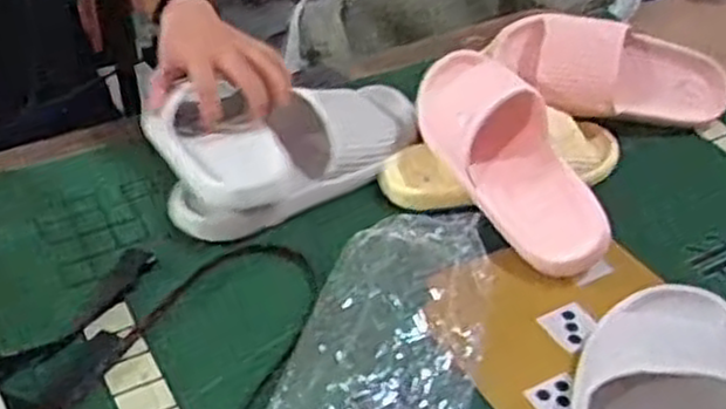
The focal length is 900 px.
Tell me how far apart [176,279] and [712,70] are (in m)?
0.594

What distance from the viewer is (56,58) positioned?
1066 millimetres

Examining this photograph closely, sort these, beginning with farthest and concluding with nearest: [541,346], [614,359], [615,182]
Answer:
[615,182], [541,346], [614,359]

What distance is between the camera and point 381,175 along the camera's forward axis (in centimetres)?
87.5

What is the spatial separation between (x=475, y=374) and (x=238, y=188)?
0.896 feet

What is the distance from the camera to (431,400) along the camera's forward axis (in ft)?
2.201

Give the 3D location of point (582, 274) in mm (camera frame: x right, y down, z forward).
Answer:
(194, 62, 795)

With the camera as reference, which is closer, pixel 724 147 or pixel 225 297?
pixel 225 297

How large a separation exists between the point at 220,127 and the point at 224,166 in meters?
0.071

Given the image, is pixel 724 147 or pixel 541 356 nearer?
pixel 541 356

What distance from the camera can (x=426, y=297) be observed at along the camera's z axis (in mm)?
739

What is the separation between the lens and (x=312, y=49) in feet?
3.830

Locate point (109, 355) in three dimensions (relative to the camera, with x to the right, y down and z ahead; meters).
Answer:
(-0.195, 0.116, 0.700)

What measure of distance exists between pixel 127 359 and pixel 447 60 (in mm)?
423

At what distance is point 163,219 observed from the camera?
843 mm

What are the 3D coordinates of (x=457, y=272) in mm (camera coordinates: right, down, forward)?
(80, 57, 763)

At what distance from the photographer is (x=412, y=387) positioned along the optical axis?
26.69 inches

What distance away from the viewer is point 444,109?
2.779ft

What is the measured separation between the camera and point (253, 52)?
89.7 cm

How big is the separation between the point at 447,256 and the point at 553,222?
11.0 cm

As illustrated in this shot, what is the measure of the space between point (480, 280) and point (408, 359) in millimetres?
110

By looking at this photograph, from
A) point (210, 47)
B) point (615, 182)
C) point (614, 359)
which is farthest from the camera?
point (615, 182)

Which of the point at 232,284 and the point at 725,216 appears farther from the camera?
the point at 725,216
